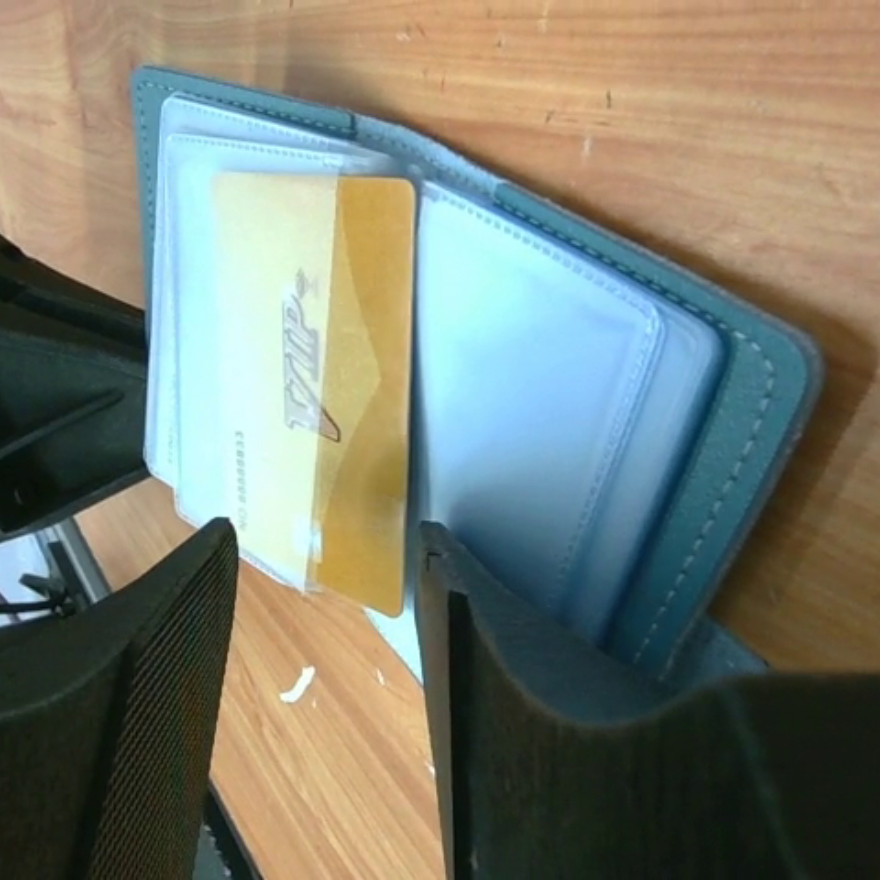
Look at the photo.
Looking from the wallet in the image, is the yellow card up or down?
Up.
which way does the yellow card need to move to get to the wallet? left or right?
Right.
